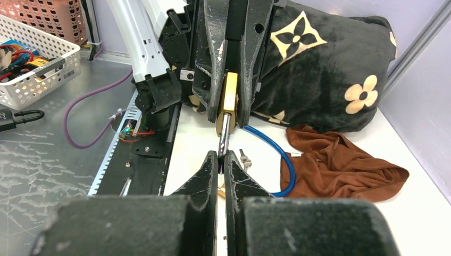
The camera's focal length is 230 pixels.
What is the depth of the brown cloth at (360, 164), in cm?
54.4
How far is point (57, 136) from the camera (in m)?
0.492
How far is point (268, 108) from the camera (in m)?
0.623
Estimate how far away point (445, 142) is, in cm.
63.0
